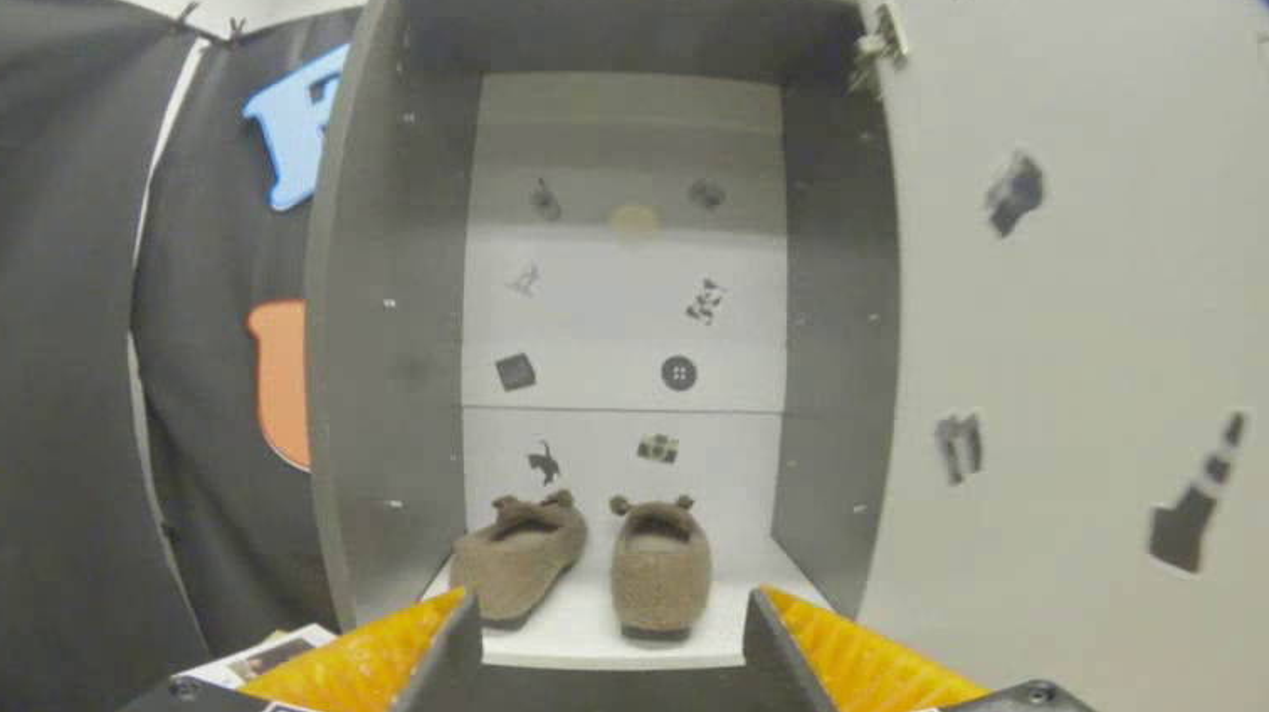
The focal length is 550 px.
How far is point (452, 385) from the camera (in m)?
0.55
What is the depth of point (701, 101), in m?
0.56
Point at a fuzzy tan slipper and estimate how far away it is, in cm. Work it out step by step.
Position in the image: (661, 549)
Opposite edges: (612, 566), (709, 564)
Size in pixels = √((709 - 612)² + (566 - 564)²) = 97 px
Real size ≈ 7.0 cm
Depth = focal length × real size / size in pixels = 550 × 7.0 / 97 = 39.7 cm
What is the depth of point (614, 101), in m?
0.56
